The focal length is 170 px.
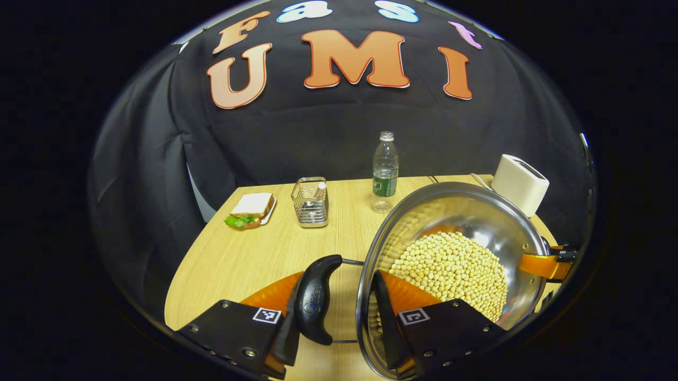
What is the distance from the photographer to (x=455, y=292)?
0.119m

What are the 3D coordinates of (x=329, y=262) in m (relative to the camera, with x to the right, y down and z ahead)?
(-0.008, 0.065, 0.128)

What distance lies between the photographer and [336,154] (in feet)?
1.989

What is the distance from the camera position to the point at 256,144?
0.554m

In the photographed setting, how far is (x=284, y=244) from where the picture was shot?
0.976 feet

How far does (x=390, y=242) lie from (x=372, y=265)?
0.045m

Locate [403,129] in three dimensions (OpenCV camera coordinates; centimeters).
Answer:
(22.9, -25.3, 53.1)

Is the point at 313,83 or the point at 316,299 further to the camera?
the point at 313,83

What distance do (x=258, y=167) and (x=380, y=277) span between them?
0.641 meters

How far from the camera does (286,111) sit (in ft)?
1.618

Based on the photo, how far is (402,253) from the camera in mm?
174

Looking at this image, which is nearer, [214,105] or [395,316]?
[395,316]

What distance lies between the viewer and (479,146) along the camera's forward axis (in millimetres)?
555

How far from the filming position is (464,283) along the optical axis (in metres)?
0.124

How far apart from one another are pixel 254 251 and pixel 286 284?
224 mm

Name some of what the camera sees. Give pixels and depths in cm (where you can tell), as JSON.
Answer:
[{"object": "steel pot", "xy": [461, 211], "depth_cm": 18.4}, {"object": "plate", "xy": [267, 216]}, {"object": "water bottle", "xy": [385, 172]}, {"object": "wire basket", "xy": [311, 201]}]

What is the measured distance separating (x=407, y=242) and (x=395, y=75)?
541 mm

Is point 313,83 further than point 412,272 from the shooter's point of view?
Yes
